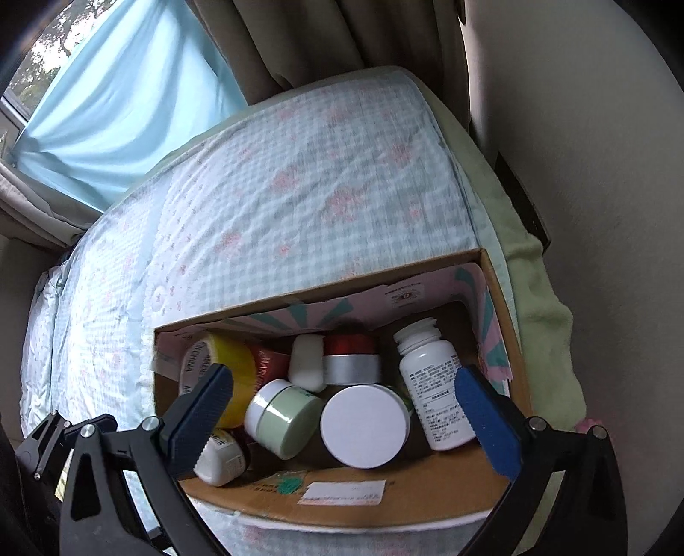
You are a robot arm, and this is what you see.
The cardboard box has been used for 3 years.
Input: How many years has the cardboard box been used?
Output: 3 years
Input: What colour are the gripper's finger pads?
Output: Dark blue
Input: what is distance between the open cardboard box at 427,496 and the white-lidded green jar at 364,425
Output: Measured point to point, the open cardboard box at 427,496 and the white-lidded green jar at 364,425 are 7.3 cm apart.
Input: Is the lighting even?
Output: No, the bed is fairly bright while the corners and the inside of the box are darker.
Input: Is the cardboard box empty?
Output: No, it holds several containers.
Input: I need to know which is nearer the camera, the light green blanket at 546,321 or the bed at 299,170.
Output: Of the light green blanket at 546,321 and the bed at 299,170, the shallower in depth is the light green blanket.
